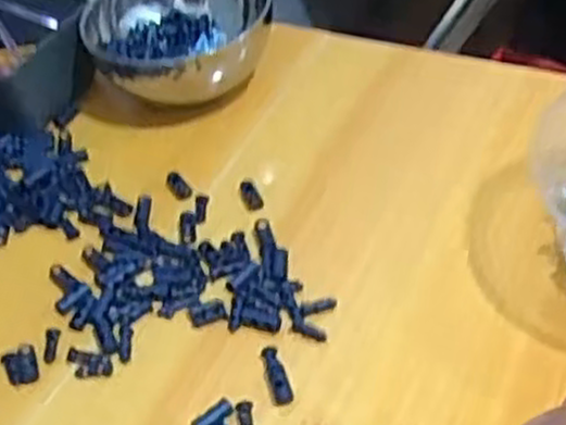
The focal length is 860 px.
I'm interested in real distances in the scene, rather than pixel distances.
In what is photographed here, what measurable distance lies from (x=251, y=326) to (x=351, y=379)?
0.053m

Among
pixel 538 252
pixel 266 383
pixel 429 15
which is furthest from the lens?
pixel 429 15

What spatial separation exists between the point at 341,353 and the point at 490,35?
42.88 inches

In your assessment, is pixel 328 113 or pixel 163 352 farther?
pixel 328 113

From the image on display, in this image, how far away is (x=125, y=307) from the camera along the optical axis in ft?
1.351

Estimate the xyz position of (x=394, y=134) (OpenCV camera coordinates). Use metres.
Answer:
(0.062, -0.043, 0.481)

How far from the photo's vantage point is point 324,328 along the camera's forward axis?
1.284 ft

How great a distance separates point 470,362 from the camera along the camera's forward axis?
1.225 ft

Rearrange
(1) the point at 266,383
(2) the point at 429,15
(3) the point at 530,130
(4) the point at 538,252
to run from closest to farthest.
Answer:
(1) the point at 266,383, (4) the point at 538,252, (3) the point at 530,130, (2) the point at 429,15

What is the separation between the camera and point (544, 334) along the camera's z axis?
0.380m

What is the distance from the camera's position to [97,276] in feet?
1.400

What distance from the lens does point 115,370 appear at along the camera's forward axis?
38.9cm

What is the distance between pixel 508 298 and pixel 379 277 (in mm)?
60

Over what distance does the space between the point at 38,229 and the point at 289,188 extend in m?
0.135

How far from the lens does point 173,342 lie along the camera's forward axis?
15.60 inches

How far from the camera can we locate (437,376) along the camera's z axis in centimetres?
37.0

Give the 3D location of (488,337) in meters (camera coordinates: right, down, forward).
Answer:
(0.090, 0.055, 0.381)

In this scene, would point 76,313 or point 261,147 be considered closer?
point 76,313

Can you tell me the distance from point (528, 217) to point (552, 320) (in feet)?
0.197

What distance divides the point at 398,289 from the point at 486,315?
0.137 ft

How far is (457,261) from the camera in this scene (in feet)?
1.346

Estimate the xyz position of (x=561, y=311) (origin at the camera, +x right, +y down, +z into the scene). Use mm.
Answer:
(124, 44, 386)

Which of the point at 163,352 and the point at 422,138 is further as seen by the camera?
the point at 422,138
